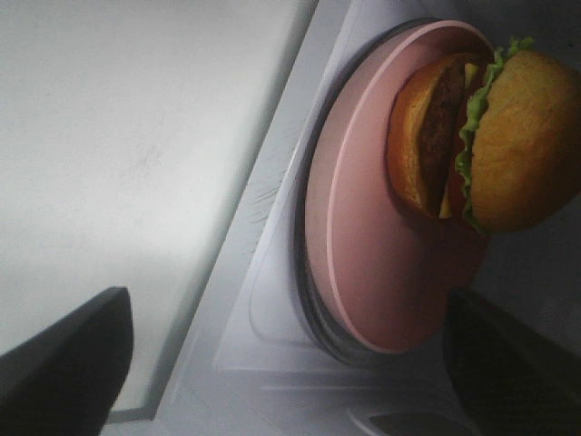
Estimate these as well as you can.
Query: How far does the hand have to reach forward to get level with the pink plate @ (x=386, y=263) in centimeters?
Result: 16.3 cm
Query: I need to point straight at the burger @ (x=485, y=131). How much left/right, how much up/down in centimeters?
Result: right 9.9 cm / up 2.4 cm
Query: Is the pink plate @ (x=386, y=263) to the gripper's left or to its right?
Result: right
